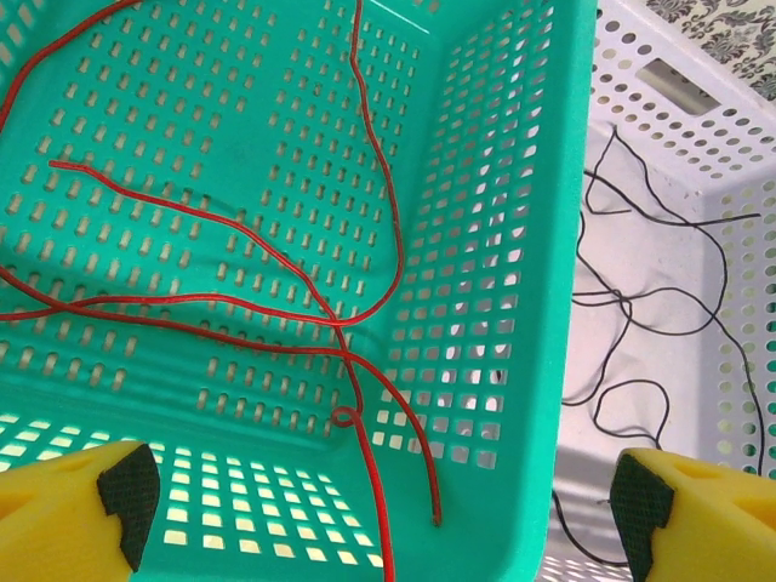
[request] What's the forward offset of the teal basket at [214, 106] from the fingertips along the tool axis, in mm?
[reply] That'd be 197 mm.
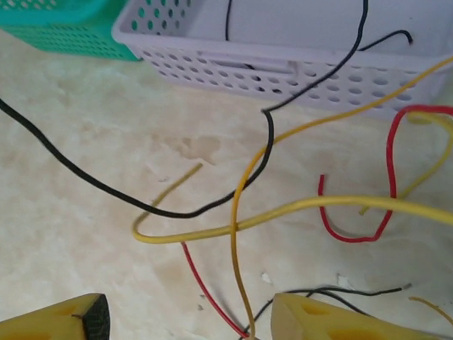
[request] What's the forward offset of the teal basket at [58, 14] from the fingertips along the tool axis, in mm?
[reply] That'd be 259 mm.
